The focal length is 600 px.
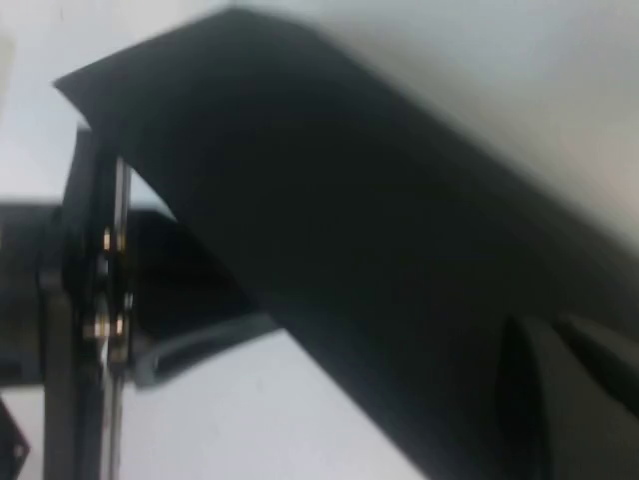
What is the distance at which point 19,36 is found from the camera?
41.7 centimetres

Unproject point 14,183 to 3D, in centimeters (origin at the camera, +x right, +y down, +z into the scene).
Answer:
(-20.4, -4.7, 41.1)

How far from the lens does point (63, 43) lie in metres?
0.39

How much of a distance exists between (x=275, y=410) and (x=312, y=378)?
0.03 meters

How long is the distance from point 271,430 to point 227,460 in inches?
1.48

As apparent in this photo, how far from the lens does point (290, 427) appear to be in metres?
0.27

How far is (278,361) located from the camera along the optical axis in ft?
0.89

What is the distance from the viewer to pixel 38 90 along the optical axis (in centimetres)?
40.3

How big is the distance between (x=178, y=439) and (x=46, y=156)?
0.676 ft

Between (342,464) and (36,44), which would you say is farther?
(36,44)

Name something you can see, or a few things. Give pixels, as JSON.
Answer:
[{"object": "case", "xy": [329, 210]}]

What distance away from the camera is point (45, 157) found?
399 mm

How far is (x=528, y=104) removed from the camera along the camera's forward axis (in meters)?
0.21

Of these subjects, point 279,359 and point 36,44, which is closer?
point 279,359

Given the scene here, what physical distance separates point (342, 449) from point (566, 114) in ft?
0.51

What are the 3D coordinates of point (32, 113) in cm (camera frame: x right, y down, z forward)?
(-19.0, -9.3, 40.7)

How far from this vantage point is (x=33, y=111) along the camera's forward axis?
406mm
